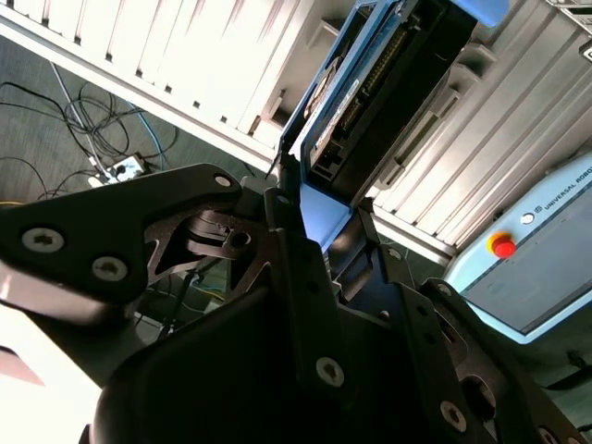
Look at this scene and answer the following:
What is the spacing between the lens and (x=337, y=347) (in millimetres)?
71

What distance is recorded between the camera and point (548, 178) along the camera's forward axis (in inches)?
18.69

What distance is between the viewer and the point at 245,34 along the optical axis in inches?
17.04

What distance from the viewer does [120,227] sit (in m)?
0.077

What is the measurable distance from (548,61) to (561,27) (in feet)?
0.119

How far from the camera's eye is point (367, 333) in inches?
3.41

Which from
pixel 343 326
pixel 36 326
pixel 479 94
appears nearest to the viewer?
pixel 36 326

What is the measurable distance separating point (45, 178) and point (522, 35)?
5.344 feet

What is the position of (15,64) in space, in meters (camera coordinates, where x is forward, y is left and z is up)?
(1.244, 0.959, 0.536)

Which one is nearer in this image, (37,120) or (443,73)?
(443,73)

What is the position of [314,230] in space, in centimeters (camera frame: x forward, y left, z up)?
(14.0, -0.7, -0.4)

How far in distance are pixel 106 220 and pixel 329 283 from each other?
0.051m

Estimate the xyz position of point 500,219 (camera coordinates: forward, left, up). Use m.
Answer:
(0.509, -0.289, 0.001)

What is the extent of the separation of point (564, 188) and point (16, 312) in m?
0.581

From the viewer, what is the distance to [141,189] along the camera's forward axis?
0.090 meters

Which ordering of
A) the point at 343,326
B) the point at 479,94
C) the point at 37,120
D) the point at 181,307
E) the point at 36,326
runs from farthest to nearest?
1. the point at 181,307
2. the point at 37,120
3. the point at 479,94
4. the point at 343,326
5. the point at 36,326

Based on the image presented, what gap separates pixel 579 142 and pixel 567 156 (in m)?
0.021

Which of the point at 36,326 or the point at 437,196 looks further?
the point at 437,196

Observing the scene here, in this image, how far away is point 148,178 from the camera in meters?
0.094

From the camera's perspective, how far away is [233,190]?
109 millimetres

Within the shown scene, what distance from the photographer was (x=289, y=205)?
0.115 meters

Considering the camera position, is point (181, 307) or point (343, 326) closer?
point (343, 326)

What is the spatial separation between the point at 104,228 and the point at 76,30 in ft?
1.592
